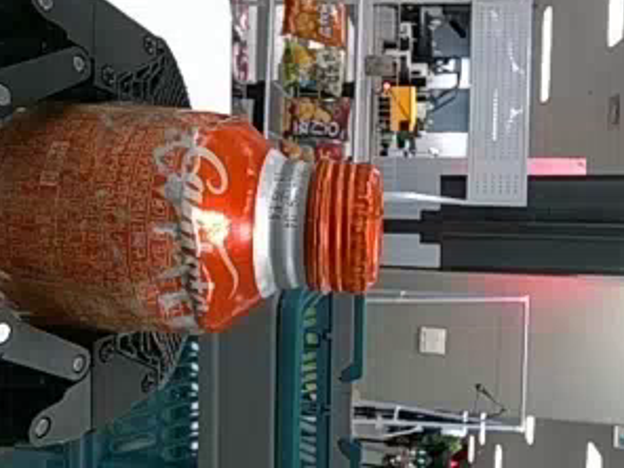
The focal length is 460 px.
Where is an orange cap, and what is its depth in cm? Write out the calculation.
Location: (344, 213)
Edge pixels: (306, 226), (380, 226)
Apparent size = 380 - 306 = 74 px
True size ~ 2.3 cm
Distance = focal length * true size / apparent size = 460 * 2.3 / 74 = 14.3 cm
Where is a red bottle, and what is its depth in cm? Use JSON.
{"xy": [154, 220], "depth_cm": 11.8}
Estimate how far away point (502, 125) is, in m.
1.487
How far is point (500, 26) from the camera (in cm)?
147.3
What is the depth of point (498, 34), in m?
1.473
